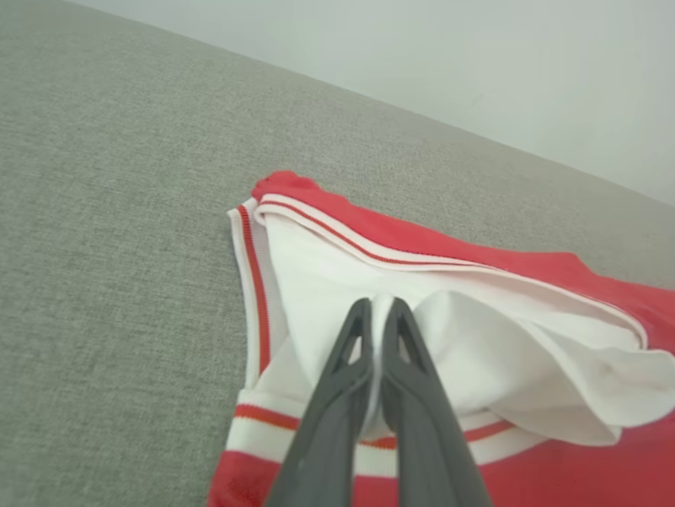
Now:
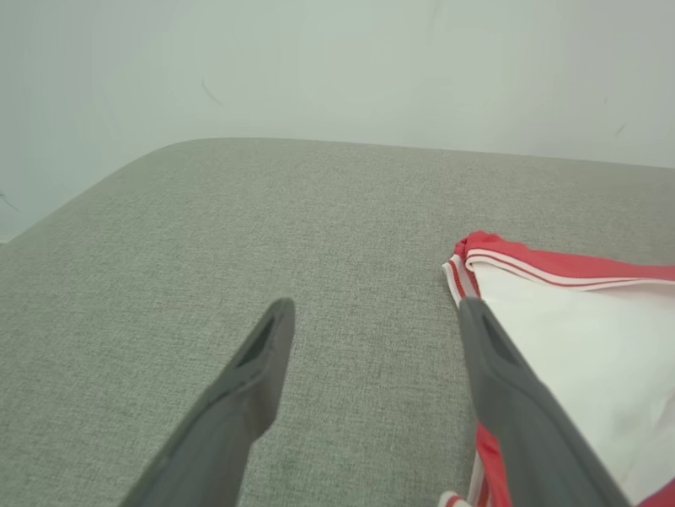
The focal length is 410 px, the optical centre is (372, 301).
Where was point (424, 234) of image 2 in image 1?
[221, 163]
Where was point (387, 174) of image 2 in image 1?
[194, 77]
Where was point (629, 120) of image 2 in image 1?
[483, 91]
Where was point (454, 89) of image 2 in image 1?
[310, 3]
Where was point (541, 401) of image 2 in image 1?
on the gripper
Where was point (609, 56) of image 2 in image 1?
[476, 15]
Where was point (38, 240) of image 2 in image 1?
out of view
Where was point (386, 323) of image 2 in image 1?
[125, 286]
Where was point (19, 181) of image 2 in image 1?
out of view
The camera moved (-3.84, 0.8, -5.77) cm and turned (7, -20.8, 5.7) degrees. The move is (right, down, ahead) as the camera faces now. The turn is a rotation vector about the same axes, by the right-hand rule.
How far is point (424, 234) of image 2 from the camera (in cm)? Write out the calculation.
In image 1: (221, 163)
Lens distortion: small
Without the rotation = (221, 163) rotated by (-7, 20.8, -5.7) degrees = (369, 231)
Parallax in x = 369 - 424 = -55 px
Pixels from centre = 369 - 372 = -3 px
Depth = (focal length · move right - pixels from centre · move ahead) / parallax = (410 · (-3.84) - (-3) · (-5.77)) / (-55) = (-1574.4 - 17.31) / (-55) = -1591.71 / (-55) = 28.9 cm
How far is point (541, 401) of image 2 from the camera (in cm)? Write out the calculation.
In image 1: it moves with the camera, so can't triangulate
Estimated depth ≈ 7.7 cm
